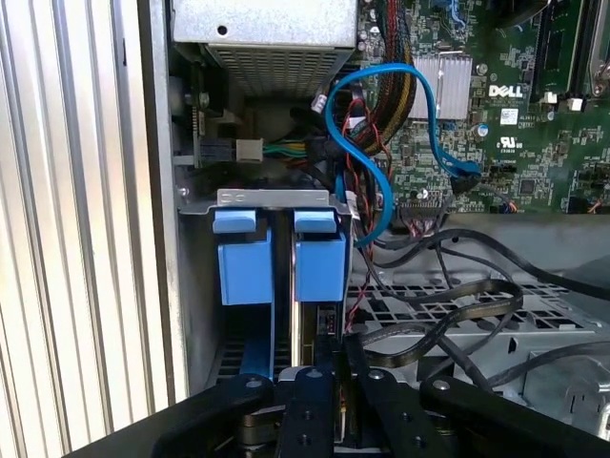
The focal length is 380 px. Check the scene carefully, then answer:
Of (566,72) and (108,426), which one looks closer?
(566,72)

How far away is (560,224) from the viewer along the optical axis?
0.321 metres

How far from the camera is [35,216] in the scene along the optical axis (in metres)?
0.291

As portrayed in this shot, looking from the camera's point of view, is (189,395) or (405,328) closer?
(189,395)

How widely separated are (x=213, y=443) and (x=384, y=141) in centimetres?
18.9

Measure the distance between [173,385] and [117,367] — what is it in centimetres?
20.8

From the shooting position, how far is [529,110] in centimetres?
28.4

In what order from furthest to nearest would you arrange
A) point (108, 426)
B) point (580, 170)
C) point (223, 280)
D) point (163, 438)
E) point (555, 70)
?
point (108, 426) > point (580, 170) > point (555, 70) > point (223, 280) > point (163, 438)

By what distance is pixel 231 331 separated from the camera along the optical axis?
272 millimetres

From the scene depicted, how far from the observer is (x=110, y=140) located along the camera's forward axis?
285 millimetres

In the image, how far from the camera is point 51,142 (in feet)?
0.922

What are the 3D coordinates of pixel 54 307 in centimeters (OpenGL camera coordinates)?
(-20.6, -6.1, -30.9)

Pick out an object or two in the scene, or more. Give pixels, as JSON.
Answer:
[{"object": "blue disk wire", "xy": [358, 155]}]

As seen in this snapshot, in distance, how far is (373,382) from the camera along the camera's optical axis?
0.106m

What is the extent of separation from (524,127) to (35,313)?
16.48 inches

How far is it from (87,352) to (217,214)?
0.827 feet

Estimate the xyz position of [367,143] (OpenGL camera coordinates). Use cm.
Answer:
(3.9, 5.5, -23.1)

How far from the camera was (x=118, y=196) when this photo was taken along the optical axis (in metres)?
0.294
